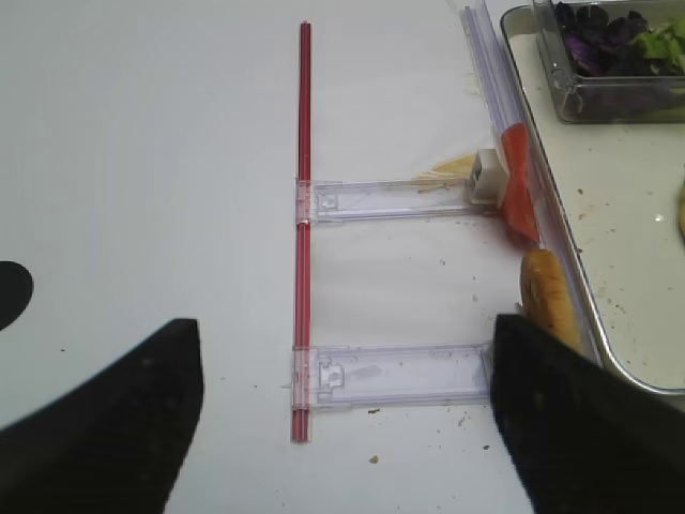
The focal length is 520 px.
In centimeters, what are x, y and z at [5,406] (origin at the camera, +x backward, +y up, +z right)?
(-33.1, -10.9, -21.2)

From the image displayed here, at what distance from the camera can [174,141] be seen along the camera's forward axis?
0.449 meters

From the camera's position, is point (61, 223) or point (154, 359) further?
point (61, 223)

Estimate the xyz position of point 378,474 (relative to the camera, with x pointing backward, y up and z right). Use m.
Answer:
(-0.301, -0.138, 0.020)

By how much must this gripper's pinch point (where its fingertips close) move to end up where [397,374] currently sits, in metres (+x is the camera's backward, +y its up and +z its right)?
(-0.210, -0.061, 0.033)

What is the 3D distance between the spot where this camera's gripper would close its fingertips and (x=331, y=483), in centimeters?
21.2

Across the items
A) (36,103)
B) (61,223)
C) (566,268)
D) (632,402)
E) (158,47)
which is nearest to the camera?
(632,402)

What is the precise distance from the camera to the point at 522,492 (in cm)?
29.3

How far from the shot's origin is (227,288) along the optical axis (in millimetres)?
369

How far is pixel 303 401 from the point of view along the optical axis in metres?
0.324

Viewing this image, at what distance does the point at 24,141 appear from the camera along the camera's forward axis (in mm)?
456

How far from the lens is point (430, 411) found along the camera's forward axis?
31.9 cm

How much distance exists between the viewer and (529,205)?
0.363 meters

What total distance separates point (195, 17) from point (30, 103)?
18.0 cm

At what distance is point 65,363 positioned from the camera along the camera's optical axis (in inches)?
13.56

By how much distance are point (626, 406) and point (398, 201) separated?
33.1 centimetres

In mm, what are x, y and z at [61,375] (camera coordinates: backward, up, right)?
(-340, -92, -181)

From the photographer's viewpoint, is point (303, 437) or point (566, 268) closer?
point (303, 437)

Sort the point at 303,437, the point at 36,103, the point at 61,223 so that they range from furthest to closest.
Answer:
the point at 36,103 > the point at 61,223 > the point at 303,437

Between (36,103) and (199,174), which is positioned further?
(36,103)

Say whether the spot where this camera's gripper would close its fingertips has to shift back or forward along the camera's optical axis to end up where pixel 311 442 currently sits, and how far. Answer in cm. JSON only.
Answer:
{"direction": "forward", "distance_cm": 19.0}

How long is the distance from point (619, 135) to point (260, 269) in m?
0.309

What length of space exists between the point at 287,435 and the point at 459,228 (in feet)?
0.617

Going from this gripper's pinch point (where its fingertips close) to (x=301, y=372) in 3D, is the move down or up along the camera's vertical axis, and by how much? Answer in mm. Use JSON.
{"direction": "down", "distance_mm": 61}

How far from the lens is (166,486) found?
3.95 inches

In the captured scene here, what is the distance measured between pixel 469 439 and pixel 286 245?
7.04 inches

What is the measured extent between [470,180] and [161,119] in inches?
10.73
